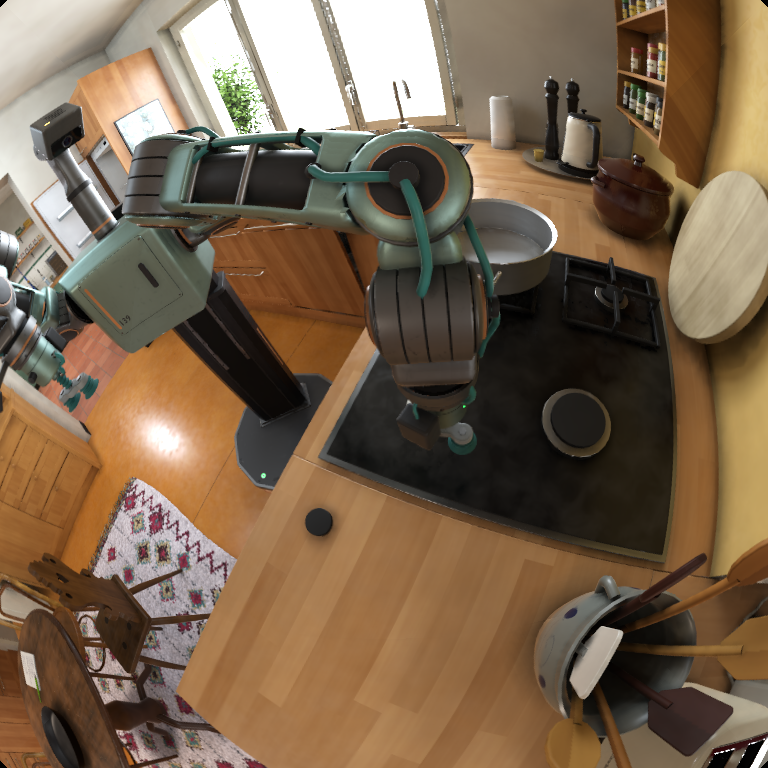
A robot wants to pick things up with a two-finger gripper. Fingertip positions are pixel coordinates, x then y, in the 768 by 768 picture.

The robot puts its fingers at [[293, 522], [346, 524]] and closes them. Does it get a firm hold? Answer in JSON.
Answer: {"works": true}

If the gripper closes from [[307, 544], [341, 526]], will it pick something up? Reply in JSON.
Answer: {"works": false, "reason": "slips"}

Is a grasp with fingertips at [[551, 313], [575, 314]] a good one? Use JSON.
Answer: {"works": true}

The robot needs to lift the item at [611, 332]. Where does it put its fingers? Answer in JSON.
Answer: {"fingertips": [[597, 309], [636, 311]]}

